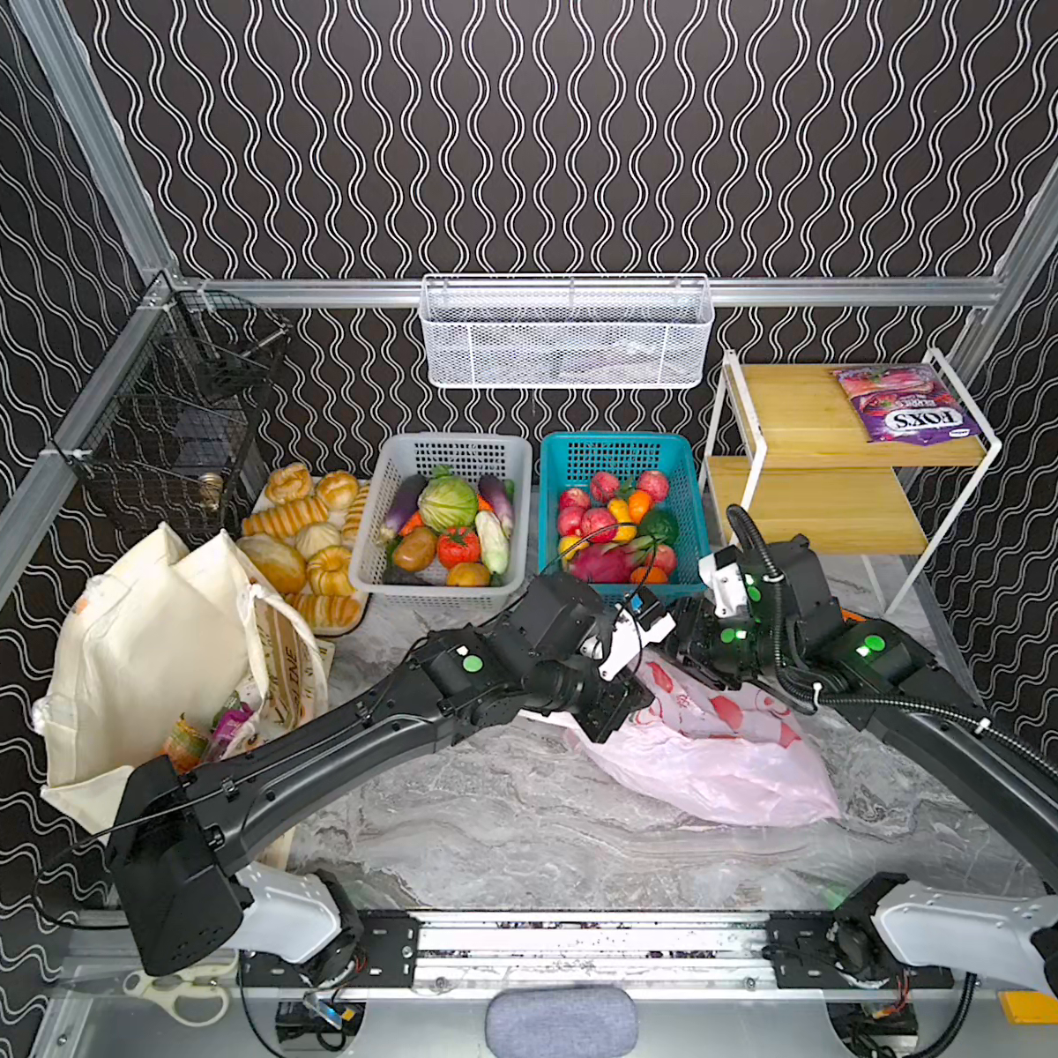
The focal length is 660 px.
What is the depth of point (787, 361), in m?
1.064
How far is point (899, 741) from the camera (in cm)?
51.0
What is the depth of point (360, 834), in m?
0.847
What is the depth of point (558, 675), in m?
0.601
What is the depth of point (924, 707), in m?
0.480
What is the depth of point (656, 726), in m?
0.706
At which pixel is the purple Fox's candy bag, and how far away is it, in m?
(901, 403), 0.820 m
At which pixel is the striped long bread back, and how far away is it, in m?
(280, 521), 1.131 m
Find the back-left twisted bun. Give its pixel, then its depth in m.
(287, 482), 1.185 m
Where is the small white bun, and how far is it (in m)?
(311, 538), 1.097 m
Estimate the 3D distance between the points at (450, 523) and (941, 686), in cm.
76.4
